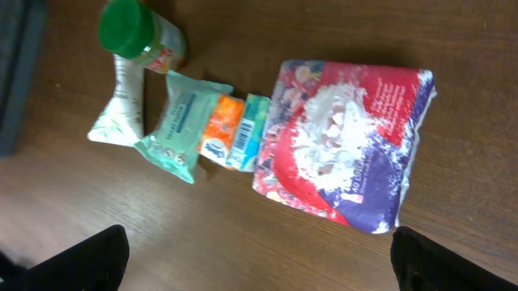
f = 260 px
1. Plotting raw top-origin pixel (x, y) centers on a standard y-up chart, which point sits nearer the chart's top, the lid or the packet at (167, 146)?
the packet
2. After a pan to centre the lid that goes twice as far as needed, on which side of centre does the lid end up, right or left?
right
